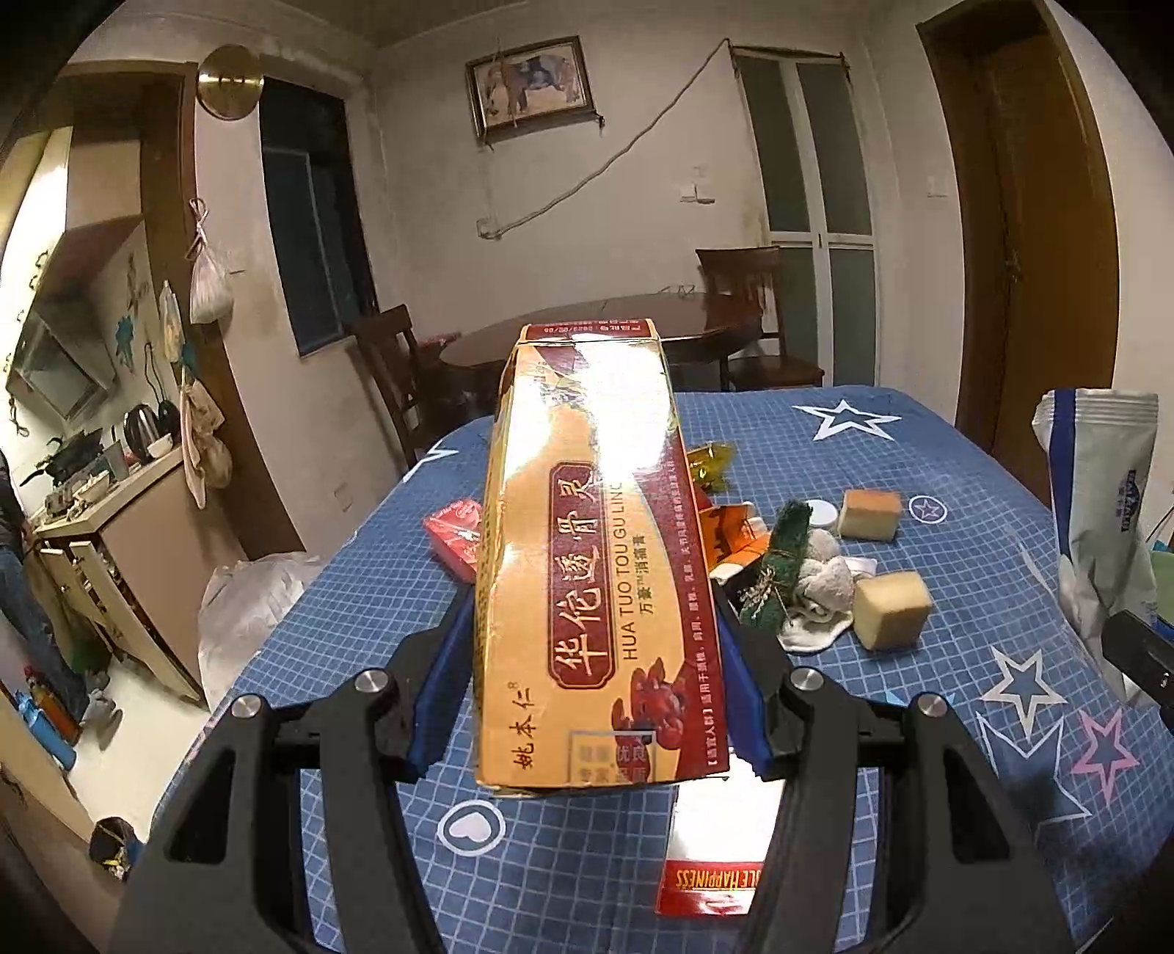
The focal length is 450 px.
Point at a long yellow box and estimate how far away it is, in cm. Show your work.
Location: (598, 557)
Edges: (477, 559), (701, 551)
Size in pixels = sqrt((701 - 477)^2 + (559 - 551)^2) = 224 px
Actual size ≈ 5.2 cm
Distance = focal length * actual size / size in pixels = 450 * 5.2 / 224 = 10.4 cm
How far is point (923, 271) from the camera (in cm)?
165.5
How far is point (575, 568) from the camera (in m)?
0.099
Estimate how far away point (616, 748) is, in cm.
7.5
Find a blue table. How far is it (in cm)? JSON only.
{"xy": [919, 456], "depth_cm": 40.9}
